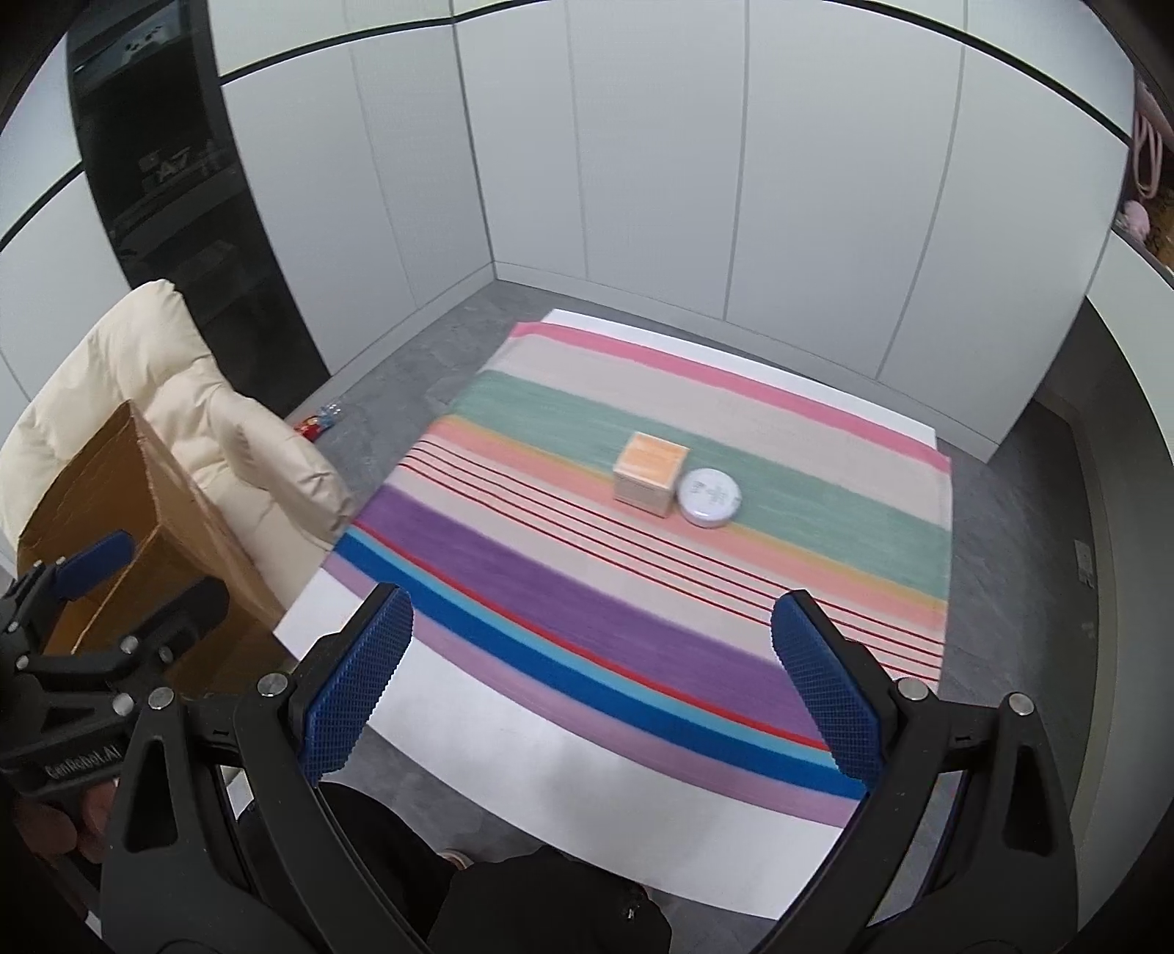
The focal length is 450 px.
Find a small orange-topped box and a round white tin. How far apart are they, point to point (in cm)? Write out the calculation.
Small orange-topped box: at (650, 472), depth ~ 37.6 cm
Round white tin: at (709, 496), depth ~ 39.0 cm
Gap in the image plane ~ 5.9 cm
Depth gap = 39.0 - 37.6 = 1.4 cm
Straight-line distance = sqrt(gap in the image plane**2 + depth gap**2) = sqrt(5.9**2 + 1.4**2) = 6.1 cm
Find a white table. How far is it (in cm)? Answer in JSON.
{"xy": [558, 742], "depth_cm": 28.3}
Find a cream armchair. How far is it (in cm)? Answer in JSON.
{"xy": [243, 441], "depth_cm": 42.4}
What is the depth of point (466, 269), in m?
1.483
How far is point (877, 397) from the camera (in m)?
1.074
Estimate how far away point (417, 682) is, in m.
0.313
